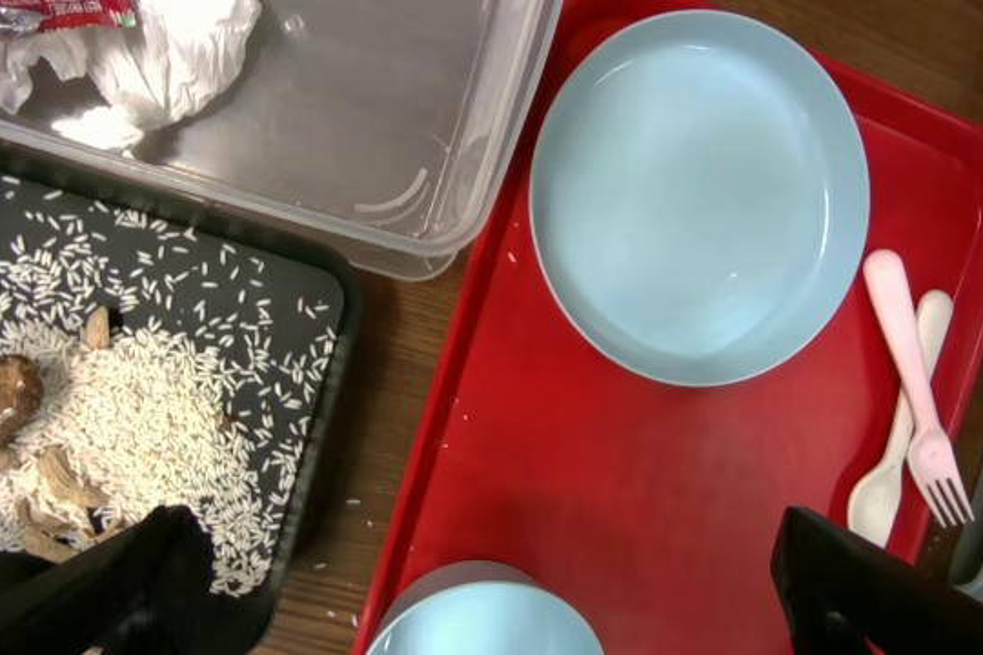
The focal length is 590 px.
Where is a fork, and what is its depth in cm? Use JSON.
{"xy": [934, 472], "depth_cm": 33.3}
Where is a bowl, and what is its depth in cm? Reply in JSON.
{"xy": [699, 191], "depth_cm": 31.2}
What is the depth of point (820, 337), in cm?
33.3
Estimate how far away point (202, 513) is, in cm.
27.8
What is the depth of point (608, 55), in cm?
28.6
